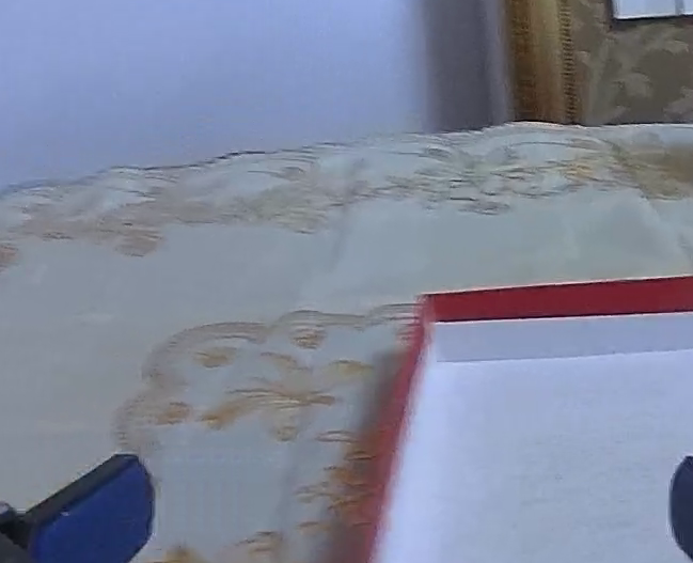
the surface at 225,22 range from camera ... 36 inches
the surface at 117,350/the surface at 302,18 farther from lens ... The surface at 302,18
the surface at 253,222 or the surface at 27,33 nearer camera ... The surface at 253,222
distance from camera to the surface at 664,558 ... 9 inches
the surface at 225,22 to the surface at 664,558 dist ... 33 inches
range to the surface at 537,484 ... 11 inches
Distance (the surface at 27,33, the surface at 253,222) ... 22 inches
